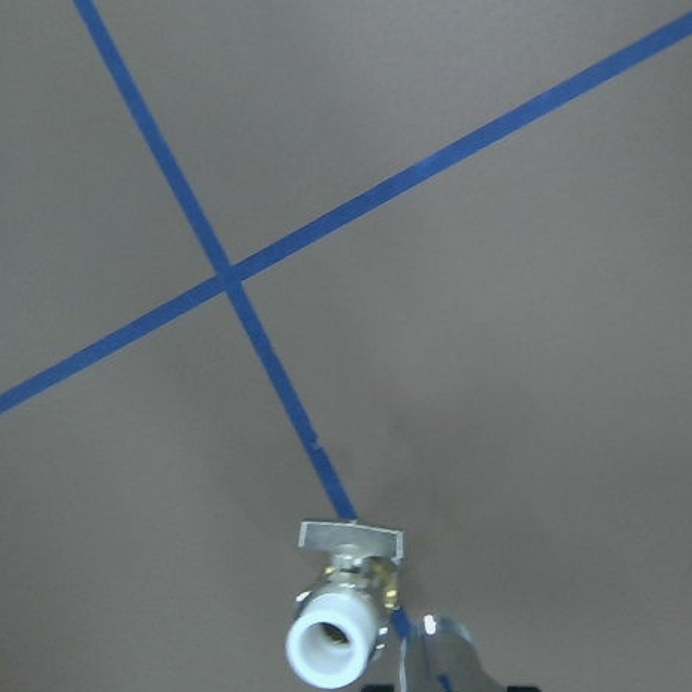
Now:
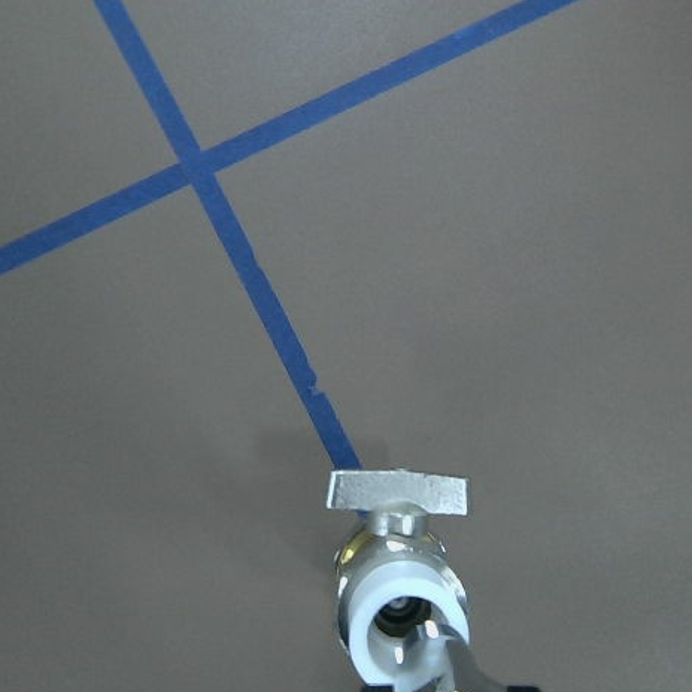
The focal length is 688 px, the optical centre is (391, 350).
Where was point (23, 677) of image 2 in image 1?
[128, 631]
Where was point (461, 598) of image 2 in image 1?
[368, 627]
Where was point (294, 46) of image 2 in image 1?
[297, 180]
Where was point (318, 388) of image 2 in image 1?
[318, 444]
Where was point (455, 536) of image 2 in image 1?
[421, 560]
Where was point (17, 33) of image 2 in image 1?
[104, 183]
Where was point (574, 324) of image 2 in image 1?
[521, 398]
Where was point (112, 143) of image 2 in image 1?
[170, 263]
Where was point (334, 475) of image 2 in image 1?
[305, 524]
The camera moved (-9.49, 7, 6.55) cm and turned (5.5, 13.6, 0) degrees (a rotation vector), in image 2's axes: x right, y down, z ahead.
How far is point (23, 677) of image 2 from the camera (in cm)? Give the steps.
Same point in image 1: (128, 631)
Lens distortion: small
Without the rotation = (128, 631) rotated by (-5.5, -13.6, 0) degrees = (-102, 758)
Disparity in x = -102 - 23 = -125 px
Pixels from centre = -102 - 391 = -493 px
Depth = (focal length * move right - pixels from centre * move ahead) / disparity = (688 * (-9.49) - (-493) * 6.55) / (-125) = (-6529.12 - (-3229.15)) / (-125) = -3299.97 / (-125) = 26.4 cm
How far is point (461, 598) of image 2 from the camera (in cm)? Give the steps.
Same point in image 1: (368, 627)
Lens distortion: small
Without the rotation = (368, 627) rotated by (-5.5, -13.6, 0) degrees = (195, 720)
Disparity in x = 195 - 461 = -266 px
Pixels from centre = 195 - 391 = -196 px
Depth = (focal length * move right - pixels from centre * move ahead) / disparity = (688 * (-9.49) - (-196) * 6.55) / (-266) = (-6529.12 - (-1283.8)) / (-266) = -5245.32 / (-266) = 19.7 cm
